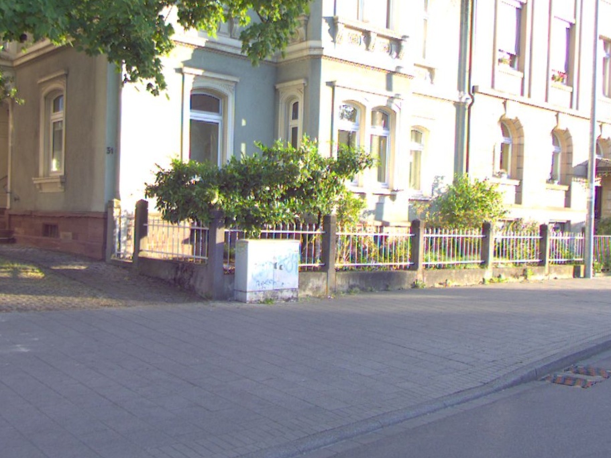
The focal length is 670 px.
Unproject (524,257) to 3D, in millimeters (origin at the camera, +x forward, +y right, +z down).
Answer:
(17065, 5141, 667)

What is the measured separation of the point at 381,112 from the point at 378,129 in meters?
1.16

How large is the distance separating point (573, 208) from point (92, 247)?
19.6 m

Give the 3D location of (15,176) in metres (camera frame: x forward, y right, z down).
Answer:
(16.46, -7.55, -1.33)

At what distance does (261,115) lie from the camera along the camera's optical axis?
15.8m

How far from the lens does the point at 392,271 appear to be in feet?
44.0

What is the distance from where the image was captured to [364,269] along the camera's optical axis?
1285 centimetres

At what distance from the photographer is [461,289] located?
1369 cm

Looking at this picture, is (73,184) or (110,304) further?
(73,184)

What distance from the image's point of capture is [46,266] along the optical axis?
11.8 metres

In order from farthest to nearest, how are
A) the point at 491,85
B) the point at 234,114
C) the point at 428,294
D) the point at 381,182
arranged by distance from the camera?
the point at 491,85 > the point at 381,182 > the point at 234,114 > the point at 428,294

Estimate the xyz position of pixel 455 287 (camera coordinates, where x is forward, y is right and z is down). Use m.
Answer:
(14.03, 2.93, 1.12)

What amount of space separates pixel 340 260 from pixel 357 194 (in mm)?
4084

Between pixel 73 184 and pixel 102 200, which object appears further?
pixel 73 184

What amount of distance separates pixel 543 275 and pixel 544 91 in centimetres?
983

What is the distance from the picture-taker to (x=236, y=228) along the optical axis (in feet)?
35.2

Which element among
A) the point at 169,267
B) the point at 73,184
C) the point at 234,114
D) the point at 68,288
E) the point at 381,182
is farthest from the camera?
the point at 381,182

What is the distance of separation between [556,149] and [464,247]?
12.6 meters

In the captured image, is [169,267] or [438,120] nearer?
[169,267]

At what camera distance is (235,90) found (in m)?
15.2

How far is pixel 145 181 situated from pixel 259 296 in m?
4.46

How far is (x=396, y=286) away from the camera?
528 inches

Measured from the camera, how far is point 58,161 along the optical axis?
15.4m
